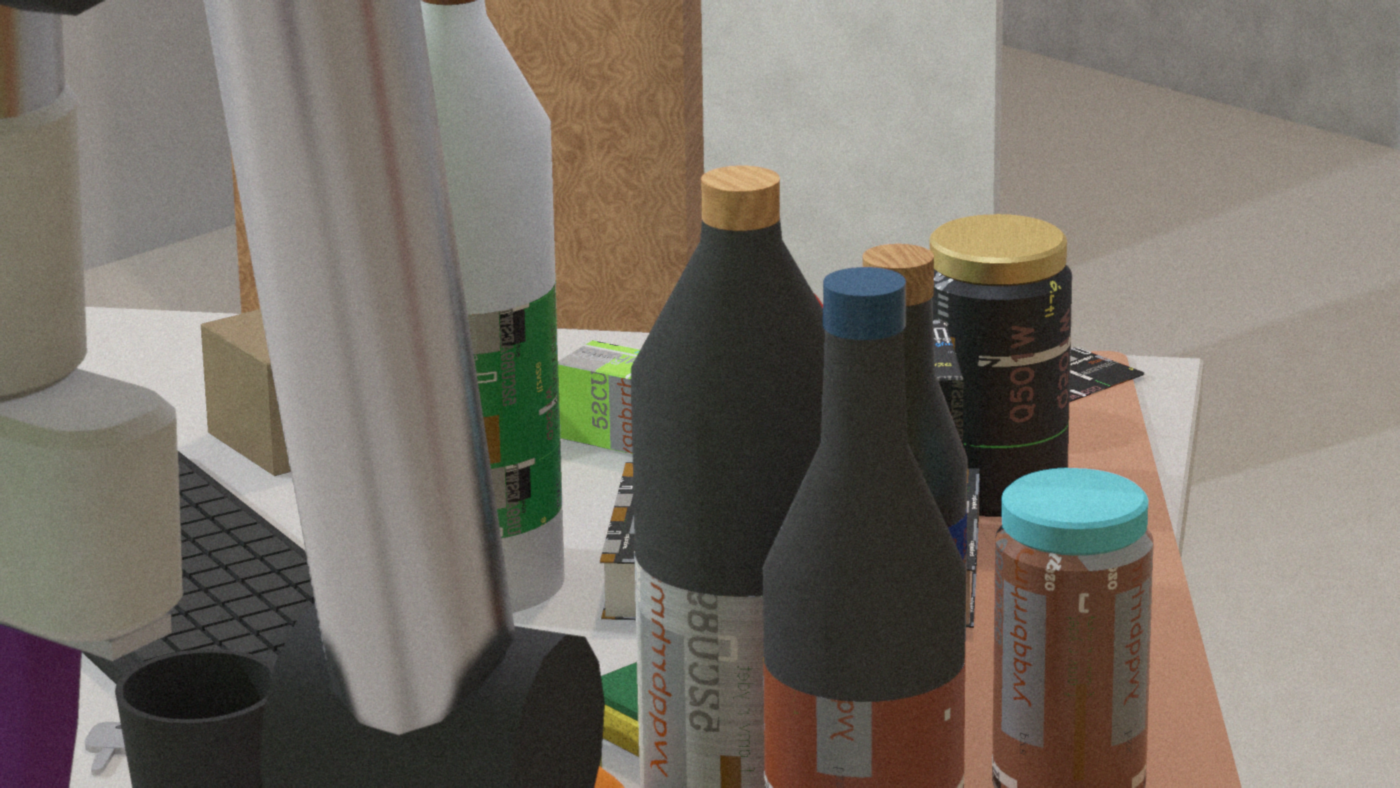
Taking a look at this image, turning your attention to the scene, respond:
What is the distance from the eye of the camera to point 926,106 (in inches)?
146.40

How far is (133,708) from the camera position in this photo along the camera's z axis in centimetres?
152.7

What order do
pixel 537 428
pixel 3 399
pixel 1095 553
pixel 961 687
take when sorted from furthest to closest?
1. pixel 537 428
2. pixel 1095 553
3. pixel 961 687
4. pixel 3 399

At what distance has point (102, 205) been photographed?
4.643 m

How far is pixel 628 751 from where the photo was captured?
1.725m

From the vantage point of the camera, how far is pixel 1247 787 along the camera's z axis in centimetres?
339.2

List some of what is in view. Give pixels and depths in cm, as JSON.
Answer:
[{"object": "jar", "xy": [1072, 632], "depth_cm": 162.0}]

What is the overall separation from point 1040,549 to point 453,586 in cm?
36.7

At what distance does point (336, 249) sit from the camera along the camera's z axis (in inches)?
48.94

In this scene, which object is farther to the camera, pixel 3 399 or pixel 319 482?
pixel 319 482

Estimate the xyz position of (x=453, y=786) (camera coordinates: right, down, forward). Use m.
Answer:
(-0.085, 0.136, 1.348)

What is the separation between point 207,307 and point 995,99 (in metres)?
1.195

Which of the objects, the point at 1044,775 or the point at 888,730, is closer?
the point at 888,730

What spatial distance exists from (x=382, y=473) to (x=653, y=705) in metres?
0.290

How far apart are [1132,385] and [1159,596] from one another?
271 mm

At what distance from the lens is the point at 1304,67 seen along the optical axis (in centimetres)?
506.4

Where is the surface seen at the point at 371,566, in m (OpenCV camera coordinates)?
(-0.111, 0.058, 1.313)

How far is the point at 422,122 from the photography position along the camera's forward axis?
48.77 inches
